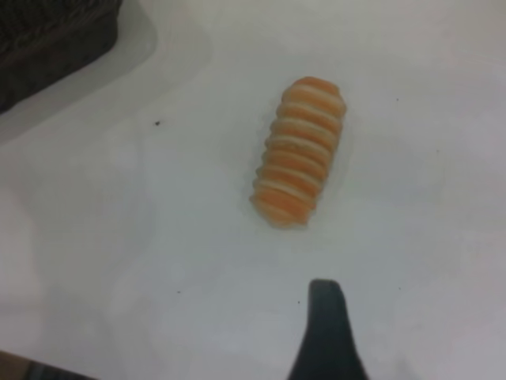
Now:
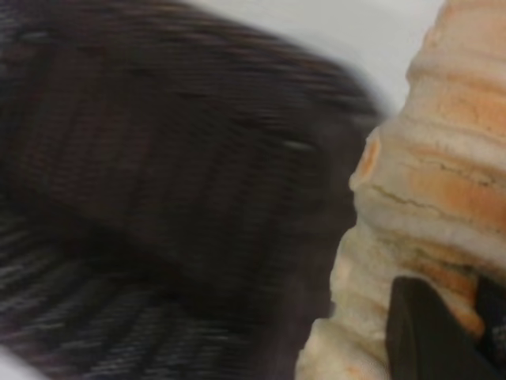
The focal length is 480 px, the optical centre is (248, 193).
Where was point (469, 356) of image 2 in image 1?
on the gripper
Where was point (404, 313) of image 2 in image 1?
on the gripper
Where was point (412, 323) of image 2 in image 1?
on the gripper
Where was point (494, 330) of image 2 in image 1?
on the gripper
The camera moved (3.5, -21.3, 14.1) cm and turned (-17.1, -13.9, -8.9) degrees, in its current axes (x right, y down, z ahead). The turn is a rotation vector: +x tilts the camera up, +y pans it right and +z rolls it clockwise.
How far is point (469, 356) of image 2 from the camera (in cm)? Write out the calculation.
Same point in image 1: it moves with the camera, so can't triangulate
Depth by eye ≈ 8.9 cm
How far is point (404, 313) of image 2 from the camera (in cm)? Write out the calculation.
Same point in image 1: it moves with the camera, so can't triangulate
Depth by eye ≈ 10.9 cm
